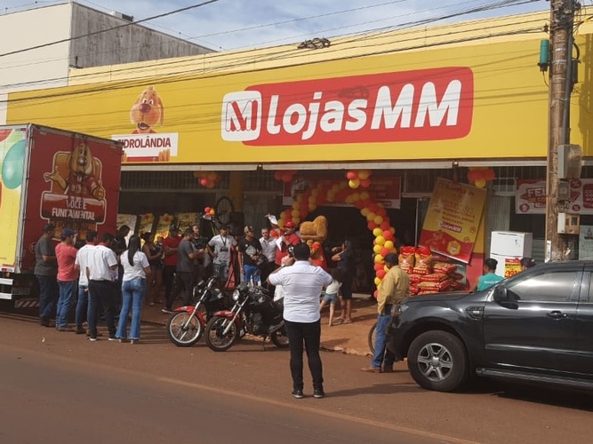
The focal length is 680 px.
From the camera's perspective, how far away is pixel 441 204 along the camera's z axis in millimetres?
13821

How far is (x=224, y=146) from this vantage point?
15950mm

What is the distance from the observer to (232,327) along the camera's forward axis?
1043 centimetres

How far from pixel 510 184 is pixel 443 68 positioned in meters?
2.59

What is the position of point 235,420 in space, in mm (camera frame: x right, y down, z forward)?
(-571, 1852, 6337)

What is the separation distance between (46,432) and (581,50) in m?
10.1

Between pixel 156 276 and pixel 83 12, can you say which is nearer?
pixel 156 276

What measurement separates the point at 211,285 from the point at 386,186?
5.43 meters

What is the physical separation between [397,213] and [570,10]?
19.9ft

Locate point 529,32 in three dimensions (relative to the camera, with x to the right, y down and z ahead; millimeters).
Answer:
(4286, -3493, 12342)

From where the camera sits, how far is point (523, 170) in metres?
12.8

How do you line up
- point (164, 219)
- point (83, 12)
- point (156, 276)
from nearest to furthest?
1. point (156, 276)
2. point (164, 219)
3. point (83, 12)

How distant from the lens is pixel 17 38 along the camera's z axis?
89.0 ft

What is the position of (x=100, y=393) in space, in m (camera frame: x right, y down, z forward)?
(-2.06, 1.81, 7.20)

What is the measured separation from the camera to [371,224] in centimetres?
1416

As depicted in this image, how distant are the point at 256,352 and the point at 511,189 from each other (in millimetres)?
6016

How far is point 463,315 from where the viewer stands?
7.87m

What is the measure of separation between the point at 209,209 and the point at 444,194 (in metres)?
5.76

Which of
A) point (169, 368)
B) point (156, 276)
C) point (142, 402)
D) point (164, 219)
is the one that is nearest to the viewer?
point (142, 402)

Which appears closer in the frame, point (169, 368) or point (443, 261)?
point (169, 368)

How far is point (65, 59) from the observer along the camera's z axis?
2578cm

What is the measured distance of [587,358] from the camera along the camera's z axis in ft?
23.0

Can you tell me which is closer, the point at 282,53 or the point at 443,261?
the point at 443,261
